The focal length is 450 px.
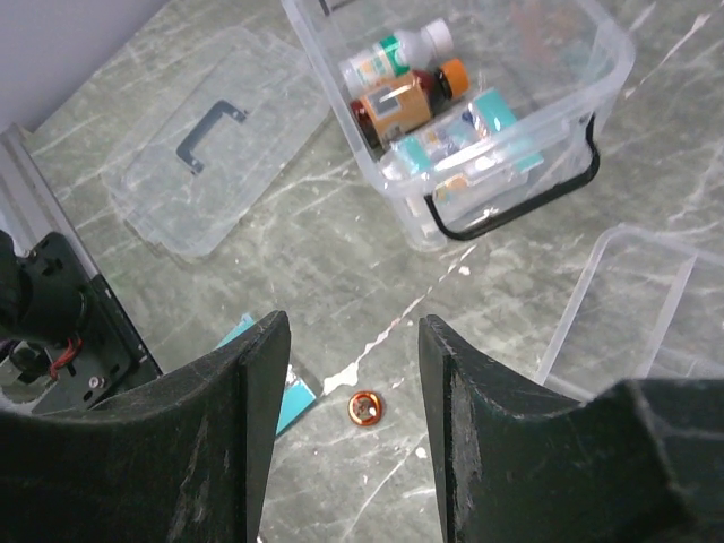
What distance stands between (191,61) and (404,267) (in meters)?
0.362

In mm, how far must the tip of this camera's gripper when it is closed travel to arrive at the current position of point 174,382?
72

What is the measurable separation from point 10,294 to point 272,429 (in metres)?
0.335

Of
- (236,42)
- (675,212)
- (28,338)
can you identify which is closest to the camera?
(675,212)

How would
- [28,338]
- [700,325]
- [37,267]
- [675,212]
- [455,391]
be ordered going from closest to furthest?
[455,391]
[700,325]
[675,212]
[28,338]
[37,267]

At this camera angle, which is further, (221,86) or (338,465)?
(221,86)

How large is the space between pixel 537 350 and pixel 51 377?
1.467ft

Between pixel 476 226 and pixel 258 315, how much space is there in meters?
0.208

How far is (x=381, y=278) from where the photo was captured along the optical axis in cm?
37.1

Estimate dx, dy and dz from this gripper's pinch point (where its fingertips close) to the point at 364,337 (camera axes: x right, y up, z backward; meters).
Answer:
(-0.002, -0.039, -0.211)

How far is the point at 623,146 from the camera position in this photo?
34.9 cm

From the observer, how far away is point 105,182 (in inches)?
19.33

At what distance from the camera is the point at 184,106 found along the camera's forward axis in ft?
1.611

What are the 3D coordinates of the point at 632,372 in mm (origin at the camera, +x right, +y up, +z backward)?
(180, -72, -303)

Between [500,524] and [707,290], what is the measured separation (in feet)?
1.059

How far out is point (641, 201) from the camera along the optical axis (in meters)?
0.334

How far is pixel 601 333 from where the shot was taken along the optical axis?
1.034ft

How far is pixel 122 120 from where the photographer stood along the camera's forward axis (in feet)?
1.683

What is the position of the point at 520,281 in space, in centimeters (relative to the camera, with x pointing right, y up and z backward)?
(11.5, -1.0, -34.1)

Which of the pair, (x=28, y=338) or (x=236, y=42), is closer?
(x=28, y=338)

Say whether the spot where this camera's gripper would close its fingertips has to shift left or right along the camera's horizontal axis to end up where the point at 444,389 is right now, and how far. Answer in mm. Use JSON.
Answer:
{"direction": "right", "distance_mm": 19}

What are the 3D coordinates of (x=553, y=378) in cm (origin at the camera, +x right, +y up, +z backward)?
(13.0, -7.8, -31.5)

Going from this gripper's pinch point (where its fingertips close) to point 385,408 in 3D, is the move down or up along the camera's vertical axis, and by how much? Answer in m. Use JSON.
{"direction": "down", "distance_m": 0.091}

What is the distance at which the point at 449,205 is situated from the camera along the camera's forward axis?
0.999 ft

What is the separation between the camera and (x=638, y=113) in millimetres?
354

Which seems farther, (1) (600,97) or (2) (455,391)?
(1) (600,97)

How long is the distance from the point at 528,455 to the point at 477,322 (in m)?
0.297
